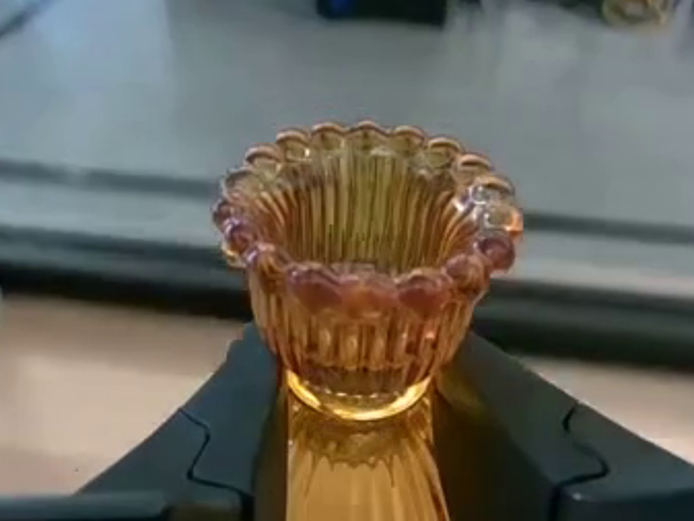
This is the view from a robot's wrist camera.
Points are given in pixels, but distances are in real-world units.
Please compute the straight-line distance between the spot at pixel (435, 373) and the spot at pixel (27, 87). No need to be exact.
Around 7 feet
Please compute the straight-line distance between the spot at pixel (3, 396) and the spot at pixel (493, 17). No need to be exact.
Around 8 feet
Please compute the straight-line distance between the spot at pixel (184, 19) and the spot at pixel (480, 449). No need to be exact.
Around 8 feet
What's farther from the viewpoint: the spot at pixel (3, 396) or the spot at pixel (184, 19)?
The spot at pixel (184, 19)
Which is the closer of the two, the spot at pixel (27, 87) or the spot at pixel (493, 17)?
The spot at pixel (27, 87)
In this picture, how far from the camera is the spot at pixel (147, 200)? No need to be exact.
Around 5 feet
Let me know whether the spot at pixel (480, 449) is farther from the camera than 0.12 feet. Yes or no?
Yes
